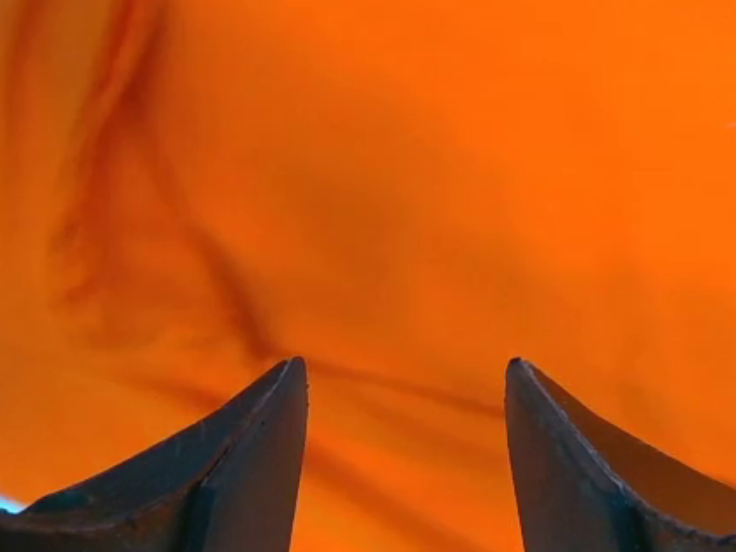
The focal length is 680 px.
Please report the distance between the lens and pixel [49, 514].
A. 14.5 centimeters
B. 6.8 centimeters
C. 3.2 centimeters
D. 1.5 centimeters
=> B. 6.8 centimeters
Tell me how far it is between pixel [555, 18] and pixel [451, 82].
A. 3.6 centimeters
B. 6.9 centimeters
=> A. 3.6 centimeters
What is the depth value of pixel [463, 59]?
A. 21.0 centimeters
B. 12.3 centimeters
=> A. 21.0 centimeters
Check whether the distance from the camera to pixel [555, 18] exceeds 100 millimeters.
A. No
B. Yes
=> B. Yes
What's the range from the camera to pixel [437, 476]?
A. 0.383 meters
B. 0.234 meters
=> B. 0.234 meters
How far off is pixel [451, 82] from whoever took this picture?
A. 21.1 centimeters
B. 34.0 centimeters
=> A. 21.1 centimeters
